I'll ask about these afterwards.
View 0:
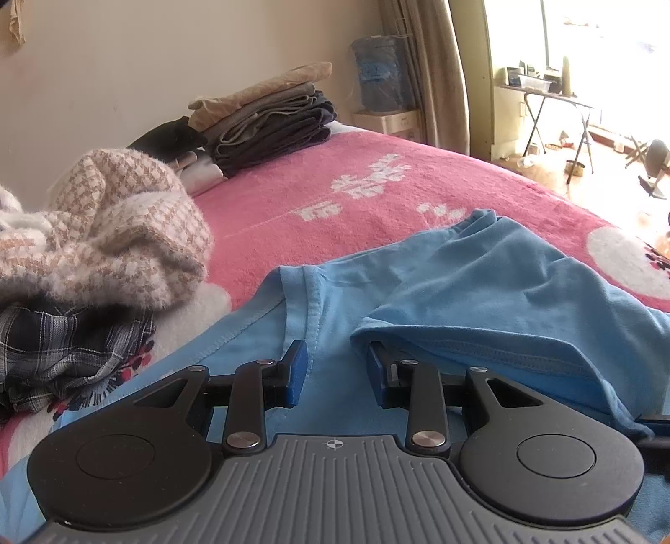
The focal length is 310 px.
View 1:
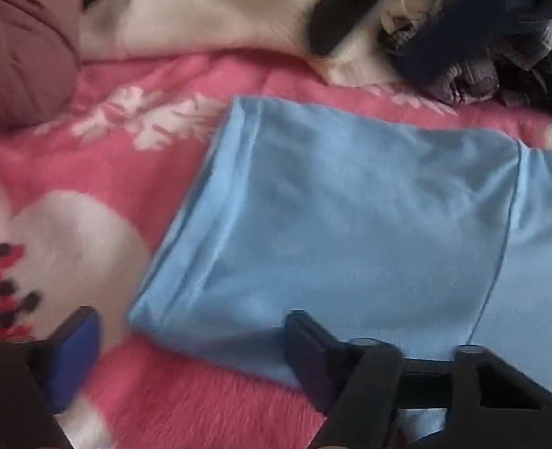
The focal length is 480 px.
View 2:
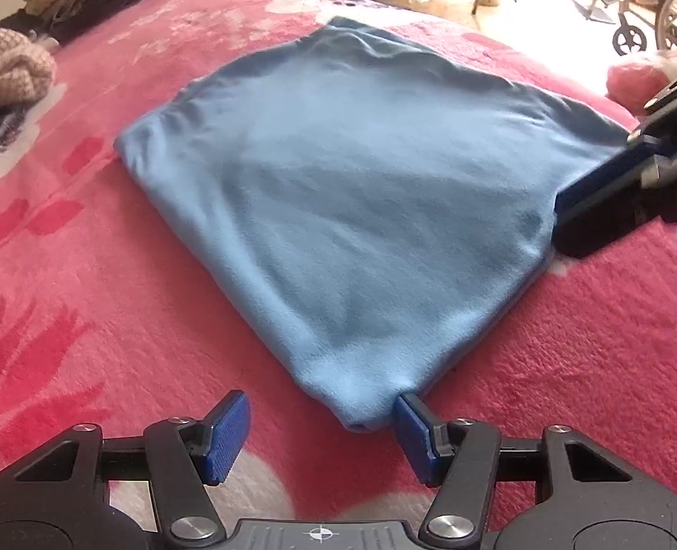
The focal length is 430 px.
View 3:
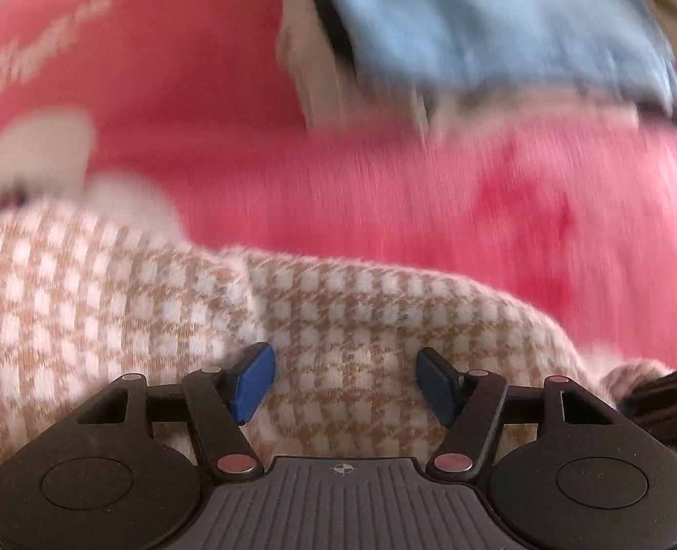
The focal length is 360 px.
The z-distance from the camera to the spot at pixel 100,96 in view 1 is 299 millimetres.
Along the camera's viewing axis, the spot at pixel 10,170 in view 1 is 234 millimetres out.
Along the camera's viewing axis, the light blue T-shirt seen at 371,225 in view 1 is 214 millimetres out.
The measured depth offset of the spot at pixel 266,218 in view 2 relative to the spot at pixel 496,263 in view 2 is 33 millimetres.
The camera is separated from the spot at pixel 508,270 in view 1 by 194 millimetres.
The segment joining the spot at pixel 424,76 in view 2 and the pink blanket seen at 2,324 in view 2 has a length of 314 millimetres.
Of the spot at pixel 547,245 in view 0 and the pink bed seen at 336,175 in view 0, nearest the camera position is the spot at pixel 547,245 in view 0.
